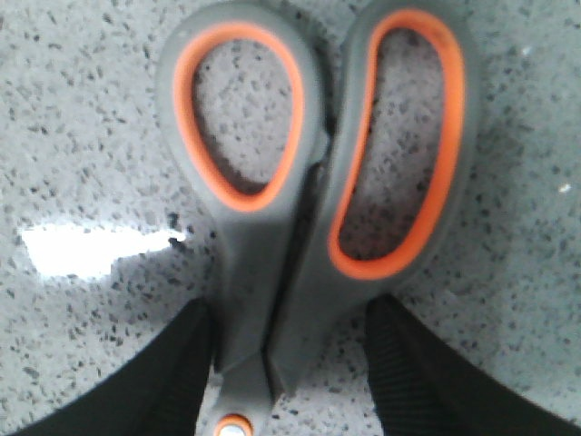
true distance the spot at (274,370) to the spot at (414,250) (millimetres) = 48
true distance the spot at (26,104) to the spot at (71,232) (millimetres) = 35
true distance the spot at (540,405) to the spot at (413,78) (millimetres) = 99
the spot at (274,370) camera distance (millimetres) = 117
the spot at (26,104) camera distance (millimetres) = 115
